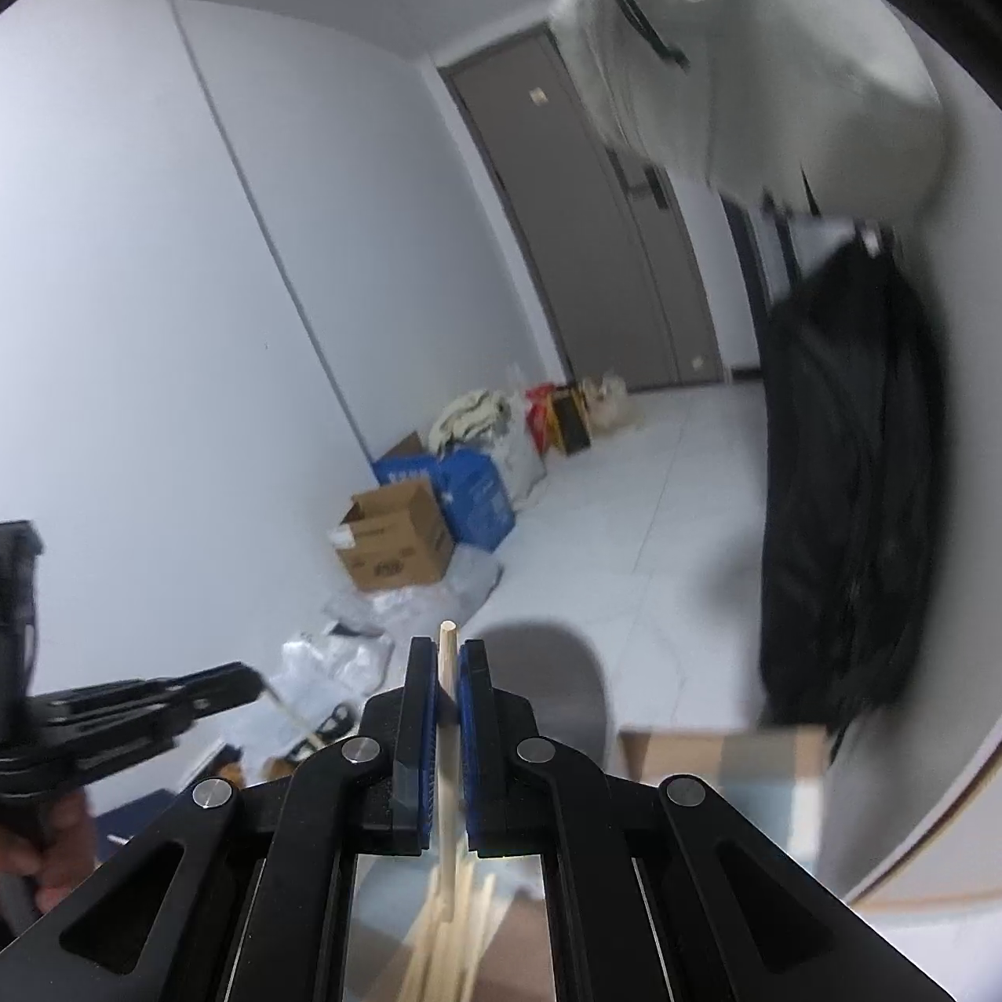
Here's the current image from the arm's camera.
**will need to grip the brown cardboard box at (394,540), how wide is it
Round it.**
roughly 12 in

**Please tell me the depth of the black bag as seen from the camera. Round it.**
roughly 10 in

